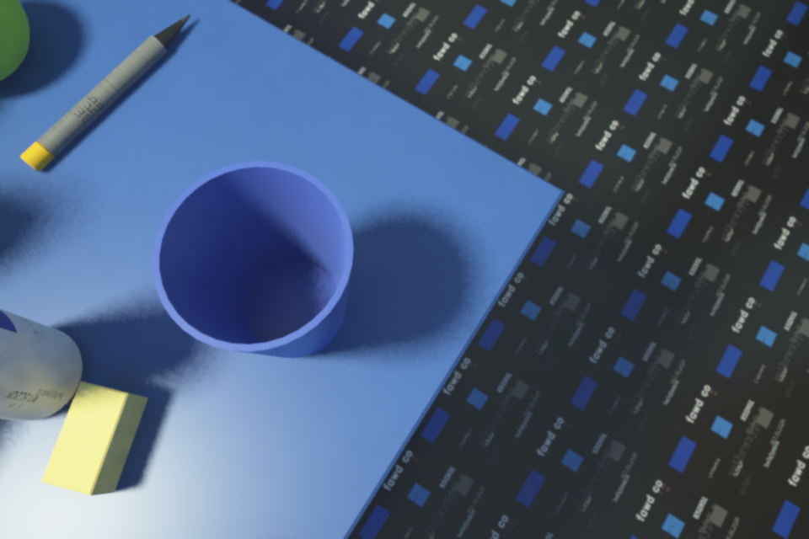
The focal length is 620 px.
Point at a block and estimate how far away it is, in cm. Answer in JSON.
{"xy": [94, 440], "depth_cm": 32.2}
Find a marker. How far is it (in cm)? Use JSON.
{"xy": [100, 97], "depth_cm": 39.8}
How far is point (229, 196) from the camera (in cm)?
29.8
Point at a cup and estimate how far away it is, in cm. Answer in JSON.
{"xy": [256, 260], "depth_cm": 35.8}
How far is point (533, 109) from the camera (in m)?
1.276
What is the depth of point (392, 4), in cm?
135.1
